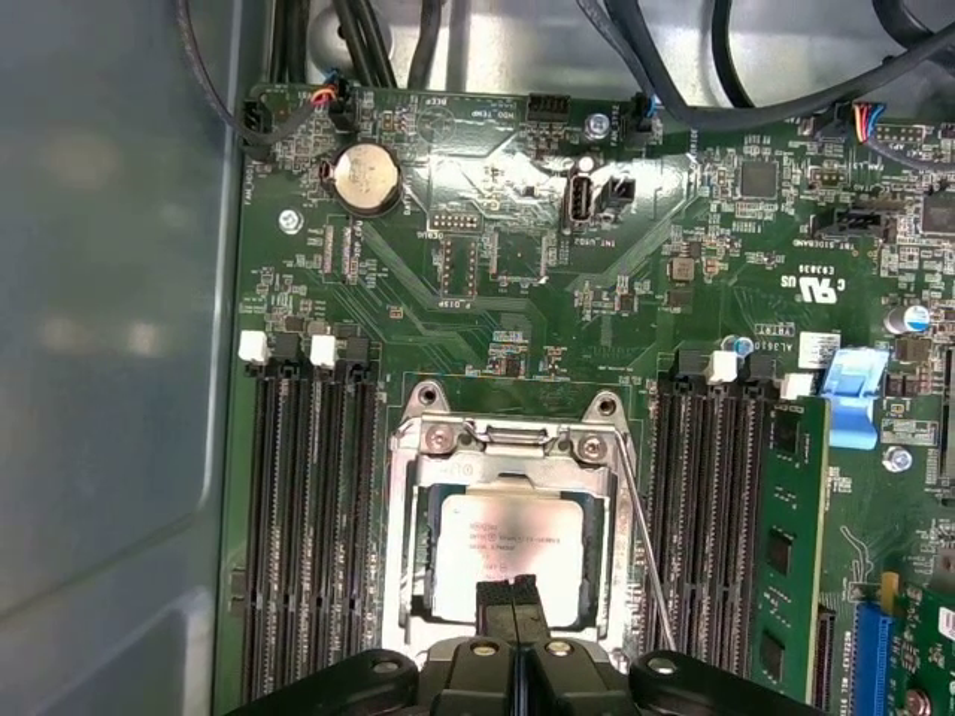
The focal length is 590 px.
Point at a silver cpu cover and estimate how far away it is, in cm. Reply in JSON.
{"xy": [496, 498], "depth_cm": 17.7}
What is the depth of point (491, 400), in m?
0.185
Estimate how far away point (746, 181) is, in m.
0.184
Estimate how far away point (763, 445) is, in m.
0.179
